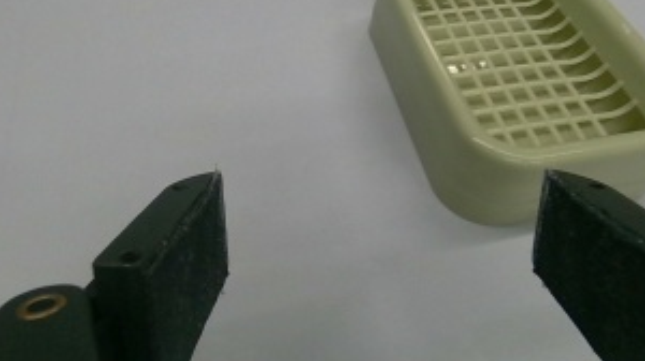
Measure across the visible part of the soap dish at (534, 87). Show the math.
Physical size ≈ 9.1 cm
Edges: (404, 120), (629, 28)
Size in the image = √((629 − 404)² + (120 − 28)²) = 243 px
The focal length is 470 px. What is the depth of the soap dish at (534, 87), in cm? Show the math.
Distance from the camera = focal length × physical size ÷ size in the image = 470 × 9.1 ÷ 243 = 17.6 cm
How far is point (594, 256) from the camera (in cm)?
8.1
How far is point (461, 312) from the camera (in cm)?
14.1
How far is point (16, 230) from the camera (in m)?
0.15
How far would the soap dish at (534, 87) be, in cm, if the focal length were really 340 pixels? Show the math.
Distance from the camera = focal length × physical size ÷ size in the image = 340 × 9.1 ÷ 243 = 12.7 cm
